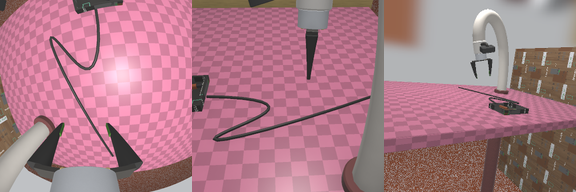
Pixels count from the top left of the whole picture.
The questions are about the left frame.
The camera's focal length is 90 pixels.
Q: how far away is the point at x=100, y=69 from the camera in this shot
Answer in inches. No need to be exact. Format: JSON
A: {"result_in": 8}
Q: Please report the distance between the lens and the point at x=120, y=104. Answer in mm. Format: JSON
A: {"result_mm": 225}
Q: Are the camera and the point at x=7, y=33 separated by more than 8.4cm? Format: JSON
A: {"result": true}
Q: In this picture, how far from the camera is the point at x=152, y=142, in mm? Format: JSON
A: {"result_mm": 246}
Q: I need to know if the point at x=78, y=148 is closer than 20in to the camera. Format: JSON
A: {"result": true}
